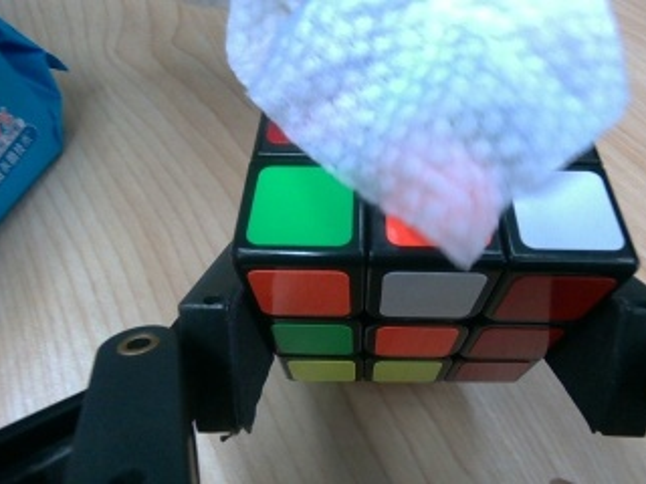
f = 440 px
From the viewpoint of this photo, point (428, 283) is 5.8 centimeters away.
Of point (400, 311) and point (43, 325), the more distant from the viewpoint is point (43, 325).
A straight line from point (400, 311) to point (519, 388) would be 8.2 centimeters long.
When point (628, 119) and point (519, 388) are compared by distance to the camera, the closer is point (519, 388).
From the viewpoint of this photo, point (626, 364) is 5.8 centimeters away.
